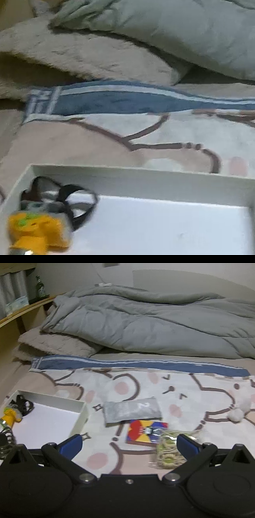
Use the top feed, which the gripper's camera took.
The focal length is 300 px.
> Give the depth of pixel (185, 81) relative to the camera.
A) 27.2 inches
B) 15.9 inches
A
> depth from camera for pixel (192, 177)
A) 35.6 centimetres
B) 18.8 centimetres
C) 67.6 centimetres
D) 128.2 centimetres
A
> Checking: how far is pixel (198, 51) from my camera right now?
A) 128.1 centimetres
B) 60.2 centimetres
B
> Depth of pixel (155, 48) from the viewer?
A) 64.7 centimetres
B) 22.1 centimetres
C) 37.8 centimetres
A
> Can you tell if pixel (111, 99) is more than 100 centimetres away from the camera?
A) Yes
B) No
B
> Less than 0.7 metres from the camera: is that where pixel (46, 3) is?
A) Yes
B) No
B
